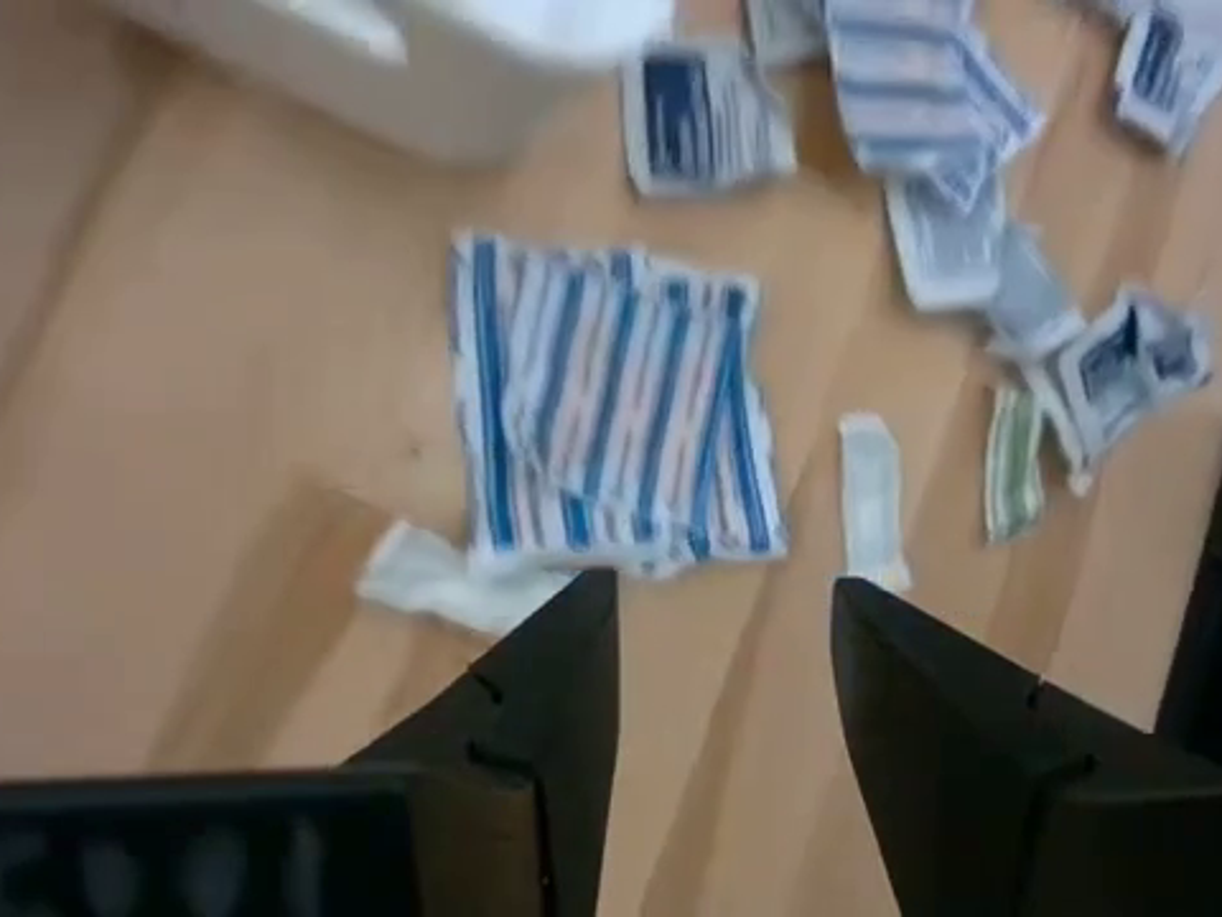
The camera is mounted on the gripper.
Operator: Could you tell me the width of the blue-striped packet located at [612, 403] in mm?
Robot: Roughly 87mm.
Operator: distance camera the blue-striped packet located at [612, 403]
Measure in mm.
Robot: It's 224mm away.
